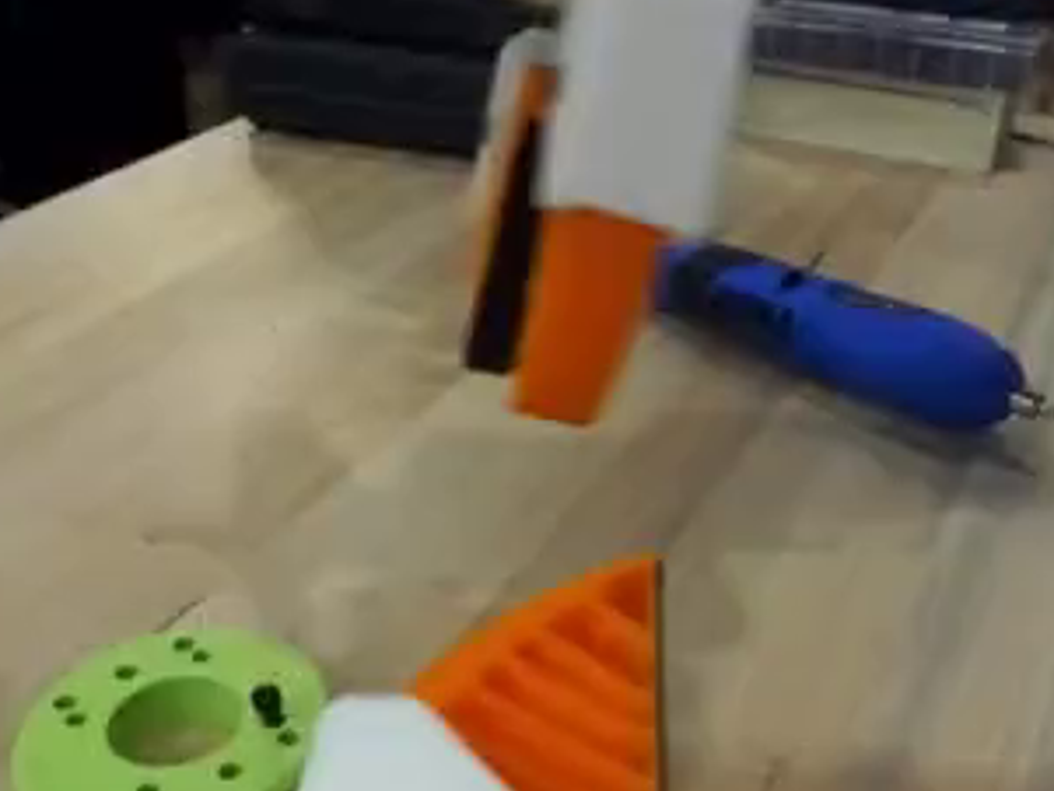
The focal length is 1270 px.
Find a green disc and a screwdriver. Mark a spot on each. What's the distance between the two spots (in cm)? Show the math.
Green disc: at (166, 733), depth ≈ 38.6 cm
Screwdriver: at (866, 341), depth ≈ 55.7 cm
Offset across the image ≈ 28.2 cm
Depth offset = 55.7 − 38.6 = 17.1 cm
Total distance = √(offset across the image² + depth offset²) = √(28.2² + 17.1²) = 33.0 cm
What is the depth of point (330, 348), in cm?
60.4
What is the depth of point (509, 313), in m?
0.345
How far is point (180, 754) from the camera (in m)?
0.381
